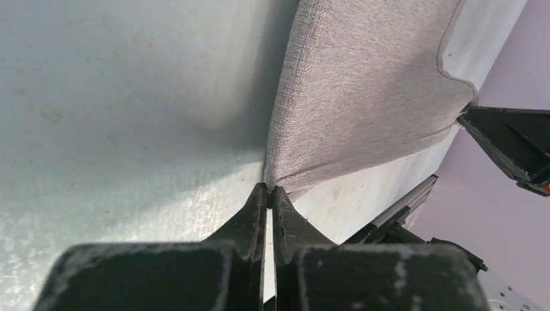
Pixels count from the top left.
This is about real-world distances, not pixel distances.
The straight-line distance between the spot at pixel column 261, row 207 and the spot at pixel column 389, row 47 is 17 cm.
The spot at pixel column 136, row 120 and the spot at pixel column 237, row 114 are 5 cm apart.
The photo places the spot at pixel column 389, row 47 at a depth of 21 cm.
Along the camera's viewing axis, the spot at pixel column 136, row 120 is 10 cm out.
distance from the spot at pixel column 307, row 204 to the spot at pixel column 282, row 152 is roughly 10 cm
The camera depth at the spot at pixel column 282, row 152 is 16 cm.
